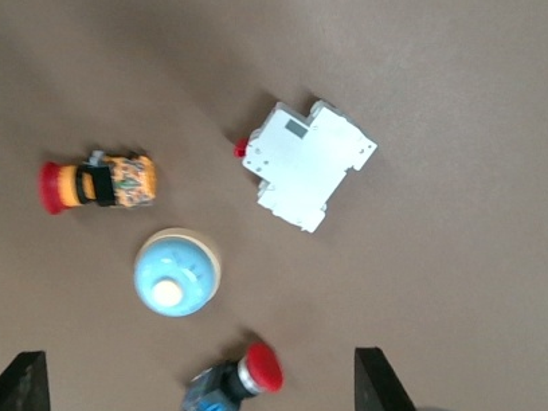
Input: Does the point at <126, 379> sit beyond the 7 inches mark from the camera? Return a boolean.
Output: true
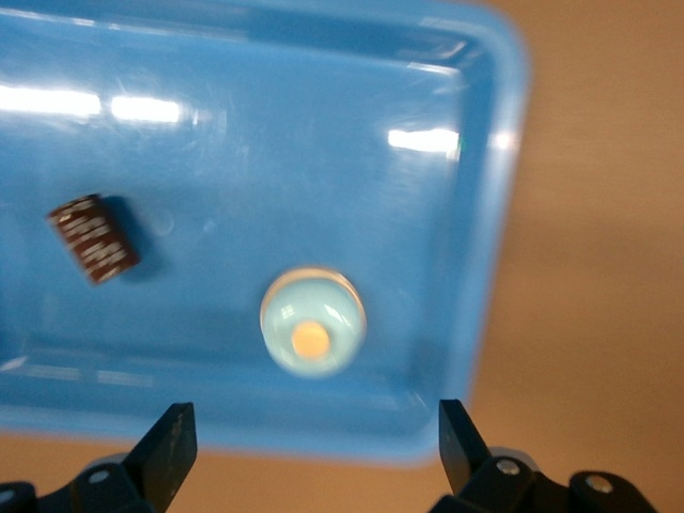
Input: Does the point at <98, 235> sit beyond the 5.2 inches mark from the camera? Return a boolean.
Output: true
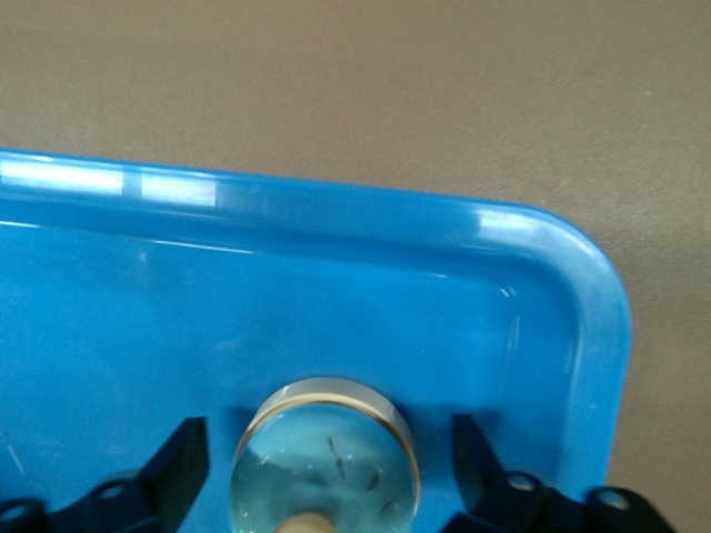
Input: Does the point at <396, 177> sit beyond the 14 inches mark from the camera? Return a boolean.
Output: false
